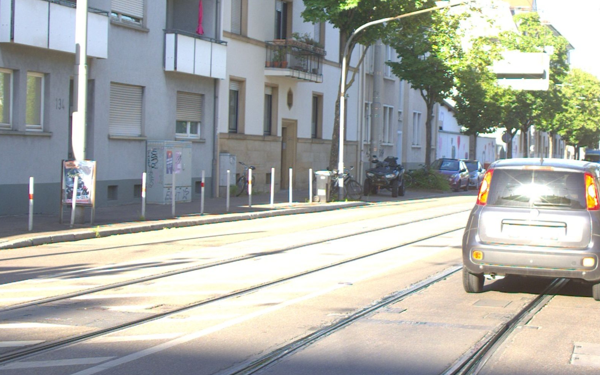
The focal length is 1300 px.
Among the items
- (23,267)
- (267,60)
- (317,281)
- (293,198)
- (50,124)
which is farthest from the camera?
(267,60)

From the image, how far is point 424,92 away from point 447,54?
867 cm

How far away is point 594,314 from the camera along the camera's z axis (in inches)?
516

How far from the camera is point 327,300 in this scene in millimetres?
13520

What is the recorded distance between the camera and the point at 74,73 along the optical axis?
29.3m

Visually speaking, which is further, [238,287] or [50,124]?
[50,124]

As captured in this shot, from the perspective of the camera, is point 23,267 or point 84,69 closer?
point 23,267

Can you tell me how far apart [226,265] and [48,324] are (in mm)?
6060

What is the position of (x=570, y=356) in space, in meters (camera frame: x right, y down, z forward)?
(2.13, 1.32, 10.28)

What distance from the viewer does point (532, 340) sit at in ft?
36.5

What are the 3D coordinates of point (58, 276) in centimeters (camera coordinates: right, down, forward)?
(-287, 105, 1543)

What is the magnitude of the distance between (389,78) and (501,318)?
1525 inches

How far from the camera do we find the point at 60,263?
57.5 feet

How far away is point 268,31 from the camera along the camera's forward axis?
42137mm

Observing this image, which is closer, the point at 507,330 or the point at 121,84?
the point at 507,330

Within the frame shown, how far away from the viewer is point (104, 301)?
12.9 meters

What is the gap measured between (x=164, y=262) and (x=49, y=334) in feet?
23.6

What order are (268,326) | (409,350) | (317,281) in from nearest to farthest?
(409,350)
(268,326)
(317,281)

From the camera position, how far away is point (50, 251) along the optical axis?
783 inches

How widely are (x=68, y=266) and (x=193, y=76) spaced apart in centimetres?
1986

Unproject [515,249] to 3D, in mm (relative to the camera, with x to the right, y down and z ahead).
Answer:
(2227, 629, 13475)

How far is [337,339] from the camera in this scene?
10766 mm

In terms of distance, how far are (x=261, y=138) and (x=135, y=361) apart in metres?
32.8
